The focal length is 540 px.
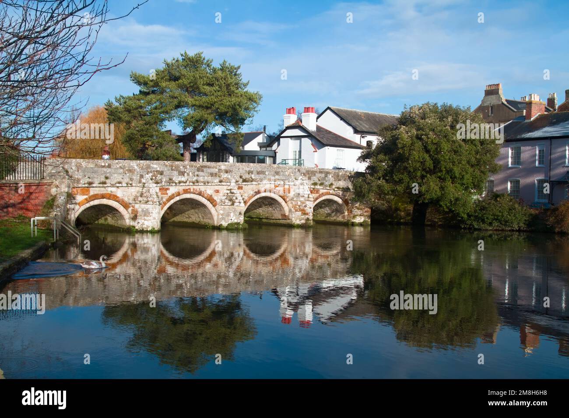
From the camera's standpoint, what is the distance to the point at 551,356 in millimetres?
10266

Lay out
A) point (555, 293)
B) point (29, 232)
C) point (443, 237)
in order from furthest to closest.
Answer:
point (443, 237)
point (29, 232)
point (555, 293)

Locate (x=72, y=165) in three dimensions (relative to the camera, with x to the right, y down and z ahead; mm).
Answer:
(-9879, -2019, 25078)

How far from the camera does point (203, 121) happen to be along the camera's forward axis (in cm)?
3884

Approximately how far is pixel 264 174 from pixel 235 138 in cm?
1108

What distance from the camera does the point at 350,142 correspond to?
4419cm

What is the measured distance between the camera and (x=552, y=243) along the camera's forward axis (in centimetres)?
2789

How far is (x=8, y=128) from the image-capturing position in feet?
25.7

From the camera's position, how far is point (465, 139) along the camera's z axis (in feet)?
108

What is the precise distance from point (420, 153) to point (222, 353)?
967 inches

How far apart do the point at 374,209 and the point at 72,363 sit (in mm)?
32102

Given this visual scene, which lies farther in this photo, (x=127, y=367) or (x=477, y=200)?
(x=477, y=200)

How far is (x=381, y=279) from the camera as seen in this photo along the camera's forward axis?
17531 mm

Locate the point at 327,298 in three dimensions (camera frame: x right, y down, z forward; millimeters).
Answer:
(1170, 2461, 14766)

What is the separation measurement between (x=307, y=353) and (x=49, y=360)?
4560mm

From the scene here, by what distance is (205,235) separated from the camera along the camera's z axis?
28.1 meters

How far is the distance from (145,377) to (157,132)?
3002 centimetres

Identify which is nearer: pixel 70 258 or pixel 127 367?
pixel 127 367

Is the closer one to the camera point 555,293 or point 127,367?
point 127,367

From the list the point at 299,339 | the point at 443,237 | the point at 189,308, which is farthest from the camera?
the point at 443,237

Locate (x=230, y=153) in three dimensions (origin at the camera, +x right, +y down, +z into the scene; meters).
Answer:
(-4.68, -4.74, 46.28)

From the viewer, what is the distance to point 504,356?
1024cm

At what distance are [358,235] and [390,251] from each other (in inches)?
263
